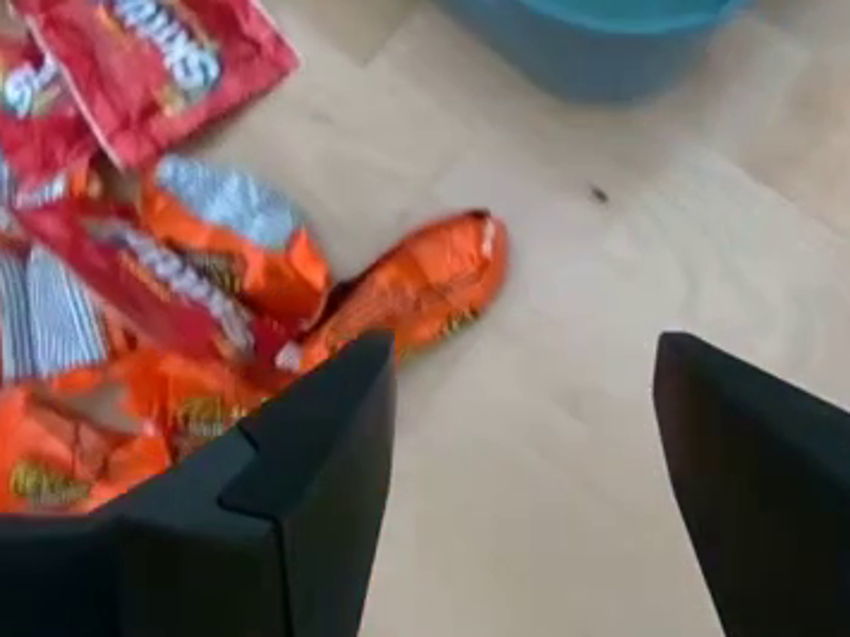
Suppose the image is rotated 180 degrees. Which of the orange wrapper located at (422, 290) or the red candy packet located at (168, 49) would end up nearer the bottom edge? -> The red candy packet
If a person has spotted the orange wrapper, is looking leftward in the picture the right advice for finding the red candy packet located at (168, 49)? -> Yes
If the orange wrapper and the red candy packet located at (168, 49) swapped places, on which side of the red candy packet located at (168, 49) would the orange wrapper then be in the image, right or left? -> Left
